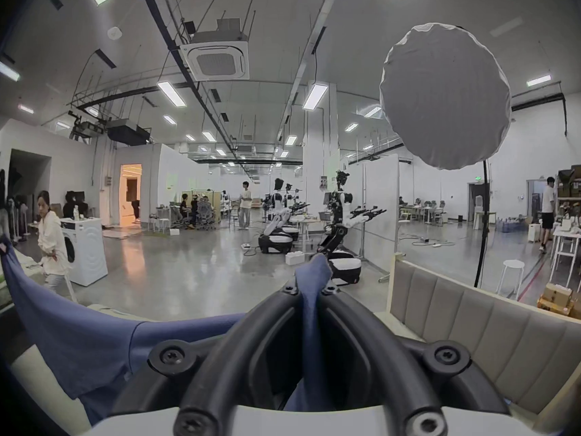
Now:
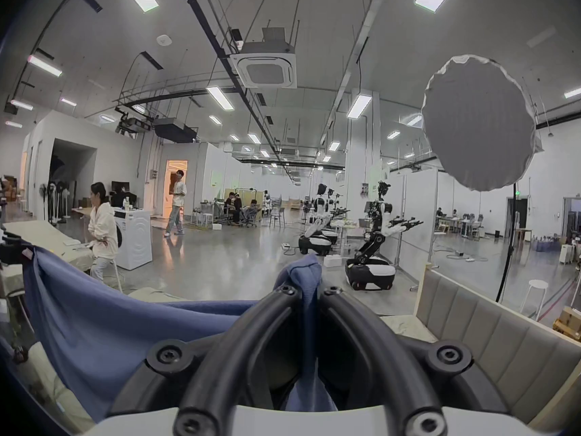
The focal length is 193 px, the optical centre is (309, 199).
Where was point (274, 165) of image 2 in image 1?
[231, 164]
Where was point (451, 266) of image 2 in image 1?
[418, 253]
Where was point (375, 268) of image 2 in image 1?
[339, 263]
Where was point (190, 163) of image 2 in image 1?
[144, 166]
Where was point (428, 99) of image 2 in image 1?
[387, 73]
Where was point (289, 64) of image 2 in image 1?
[241, 53]
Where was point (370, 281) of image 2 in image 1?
[336, 276]
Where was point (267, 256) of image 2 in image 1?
[230, 258]
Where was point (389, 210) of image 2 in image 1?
[349, 200]
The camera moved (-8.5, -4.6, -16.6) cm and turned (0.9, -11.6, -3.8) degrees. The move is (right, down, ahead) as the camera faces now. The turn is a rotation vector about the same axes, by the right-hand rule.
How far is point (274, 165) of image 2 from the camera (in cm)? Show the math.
In image 1: (231, 164)
Lens distortion: small
Corrected for the turn = (231, 164) rotated by (-0.9, 11.6, 3.8) degrees = (276, 165)
Parallax in x = 276 - 274 = 2 px, too small to triangulate
Depth ~ 831.7 cm
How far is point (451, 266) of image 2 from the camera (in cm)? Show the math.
In image 1: (418, 253)
Lens distortion: too large to triangulate
Depth ~ 339.0 cm
